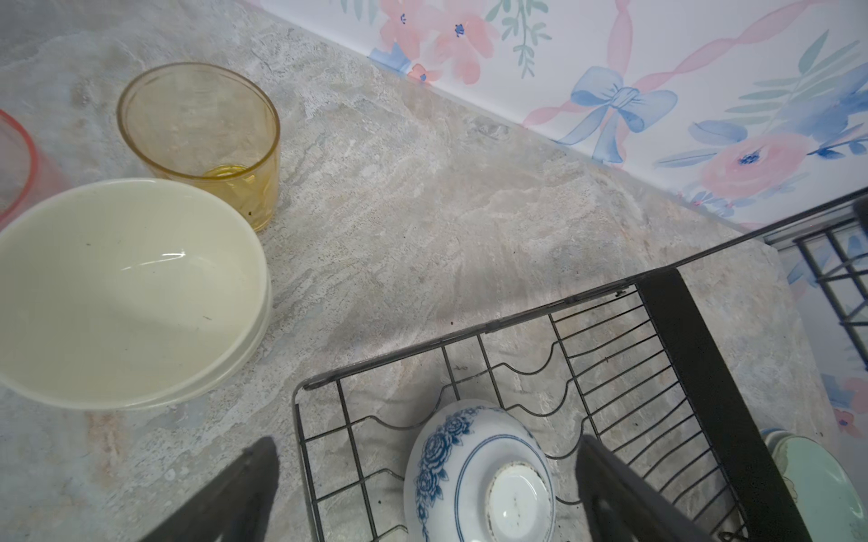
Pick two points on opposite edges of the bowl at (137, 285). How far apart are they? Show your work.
True size ≈ 11.0 cm
Edges: (135, 179), (135, 407)
Size in pixels = 407 − 179 = 228 px
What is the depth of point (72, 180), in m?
0.23
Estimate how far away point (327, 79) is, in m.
0.34
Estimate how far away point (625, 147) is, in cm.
47.9
